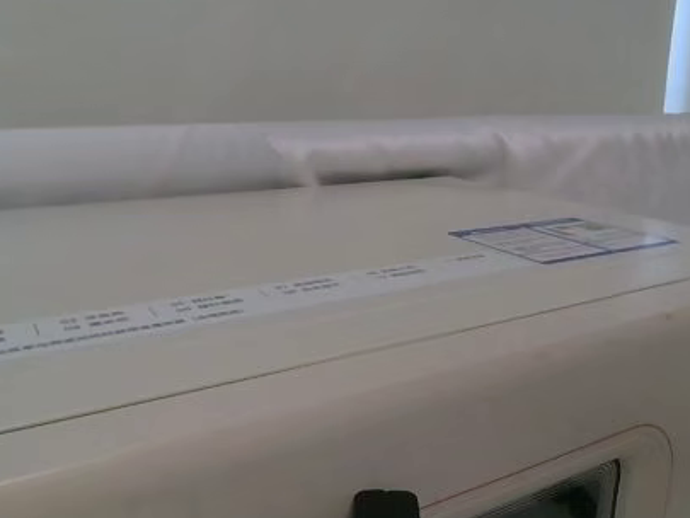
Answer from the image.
Operator: Please tell me the depth of the point at (515, 447) as seen from the camera. Measure in millimeters.
Robot: around 198 mm
Operator: Find out if the point at (58, 338) is farther than 400 mm from the camera
Robot: no
Operator: Guess how far the point at (249, 249) is from the lens. Measure in millimeters.
Robot: around 301 mm
Operator: If I drew a straight line from the point at (58, 338) to the point at (249, 249), how long would it be (millimeters)?
Robot: around 115 mm
